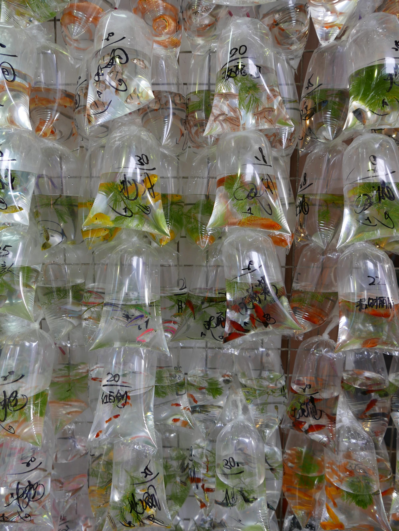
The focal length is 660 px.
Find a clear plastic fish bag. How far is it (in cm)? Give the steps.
Position in the image: (246, 81)
Endpoints: (245, 17), (246, 129)
Size in pixels = sqrt((246 - 245)^2 + (129 - 17)^2) = 112 px
Real size ≈ 23.0 cm
Depth = focal length * real size / size in pixels = 660 * 23.0 / 112 = 135.5 cm
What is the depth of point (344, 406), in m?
1.515
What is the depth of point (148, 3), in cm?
141.4
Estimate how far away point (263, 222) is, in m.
1.367
